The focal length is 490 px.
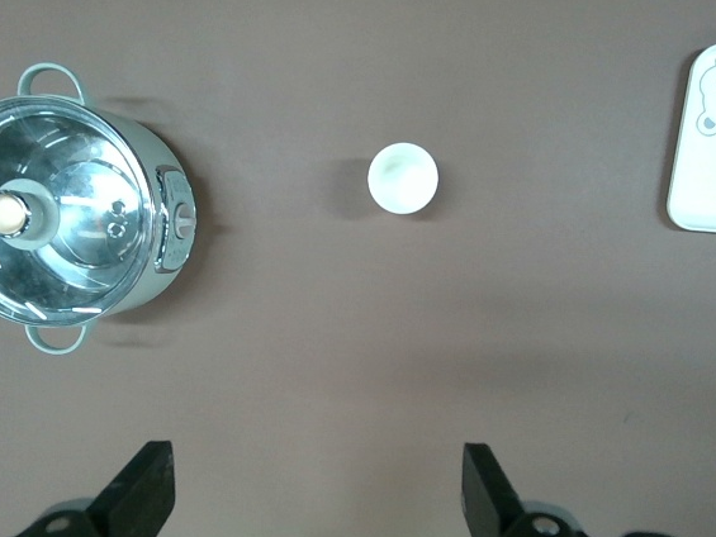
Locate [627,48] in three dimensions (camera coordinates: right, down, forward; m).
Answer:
(0.328, -0.267, 0.607)

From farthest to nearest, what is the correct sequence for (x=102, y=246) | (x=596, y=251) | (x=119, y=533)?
(x=596, y=251), (x=102, y=246), (x=119, y=533)

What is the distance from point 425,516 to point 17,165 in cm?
67.3

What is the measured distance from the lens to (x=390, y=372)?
65.2 cm

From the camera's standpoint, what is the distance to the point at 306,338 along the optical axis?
65.0 centimetres

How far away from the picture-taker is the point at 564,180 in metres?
0.624

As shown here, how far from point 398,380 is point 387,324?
7.8 cm

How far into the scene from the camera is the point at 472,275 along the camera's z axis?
63.7cm

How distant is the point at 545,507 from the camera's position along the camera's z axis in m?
0.667

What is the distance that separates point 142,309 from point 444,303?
40.1cm

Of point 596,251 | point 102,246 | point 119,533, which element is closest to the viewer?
point 119,533

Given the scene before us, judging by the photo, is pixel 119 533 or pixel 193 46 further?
pixel 193 46

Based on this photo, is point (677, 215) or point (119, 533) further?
point (677, 215)

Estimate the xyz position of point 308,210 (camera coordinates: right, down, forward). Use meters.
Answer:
(-0.064, -0.074, 0.633)

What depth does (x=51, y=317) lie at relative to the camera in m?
0.527

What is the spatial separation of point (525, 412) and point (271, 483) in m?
0.361

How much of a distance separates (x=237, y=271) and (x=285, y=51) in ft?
0.931

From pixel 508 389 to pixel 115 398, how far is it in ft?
1.756

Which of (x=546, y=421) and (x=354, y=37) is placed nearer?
(x=354, y=37)

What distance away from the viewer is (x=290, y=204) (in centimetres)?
63.3

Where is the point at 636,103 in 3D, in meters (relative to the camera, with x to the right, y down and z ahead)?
(0.343, -0.203, 0.613)

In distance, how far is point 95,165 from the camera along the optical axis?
587 millimetres

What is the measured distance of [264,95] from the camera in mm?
620
